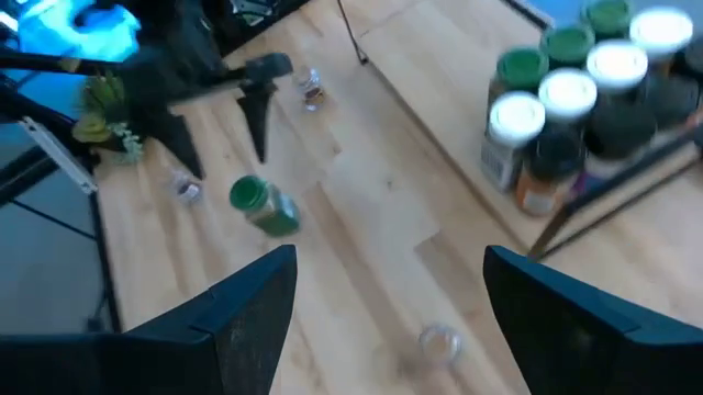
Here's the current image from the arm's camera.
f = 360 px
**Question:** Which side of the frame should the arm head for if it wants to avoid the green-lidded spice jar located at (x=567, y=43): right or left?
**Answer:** left

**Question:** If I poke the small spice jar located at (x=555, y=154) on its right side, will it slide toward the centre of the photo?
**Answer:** yes

